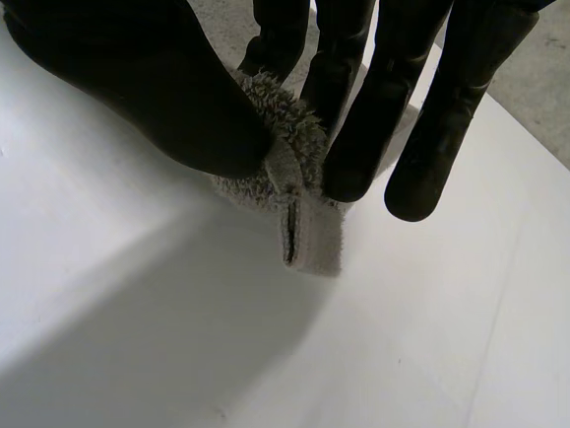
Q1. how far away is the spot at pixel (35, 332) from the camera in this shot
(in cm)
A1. 15.6

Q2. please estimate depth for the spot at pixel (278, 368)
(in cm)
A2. 19.4

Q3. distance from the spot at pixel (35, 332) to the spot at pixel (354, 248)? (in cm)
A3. 18.5

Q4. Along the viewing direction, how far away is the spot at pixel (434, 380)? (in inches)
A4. 9.4

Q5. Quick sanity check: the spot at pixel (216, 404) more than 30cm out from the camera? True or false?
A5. False

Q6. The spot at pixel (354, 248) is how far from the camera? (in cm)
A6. 26.4

